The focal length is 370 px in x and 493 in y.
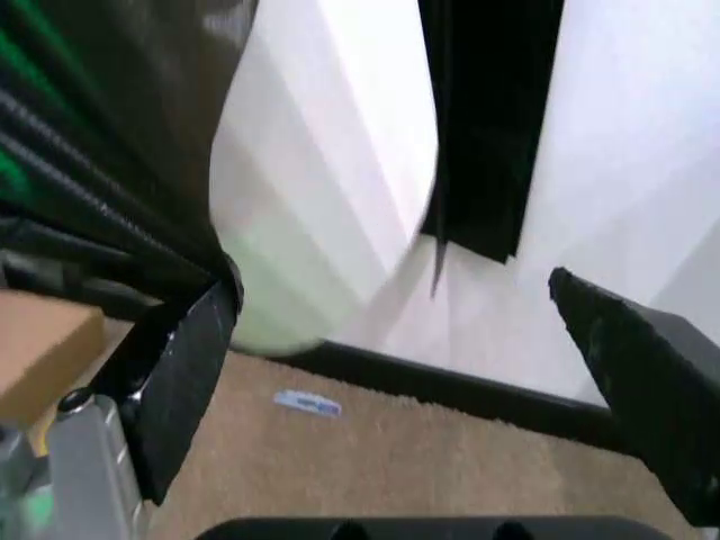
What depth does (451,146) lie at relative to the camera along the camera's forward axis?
40.0 centimetres

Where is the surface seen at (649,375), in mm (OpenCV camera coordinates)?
(66, 17, 80)

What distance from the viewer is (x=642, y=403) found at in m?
0.082

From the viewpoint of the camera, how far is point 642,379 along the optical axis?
8.2 centimetres

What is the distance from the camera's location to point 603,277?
1.432ft

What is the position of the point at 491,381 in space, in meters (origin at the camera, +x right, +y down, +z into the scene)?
(0.197, 0.118, 0.527)

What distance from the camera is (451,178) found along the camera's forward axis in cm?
41.7

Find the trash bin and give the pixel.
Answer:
[298, 213]

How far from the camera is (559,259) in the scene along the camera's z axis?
44.4 centimetres

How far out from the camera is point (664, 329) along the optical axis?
0.081 m

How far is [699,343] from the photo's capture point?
78mm
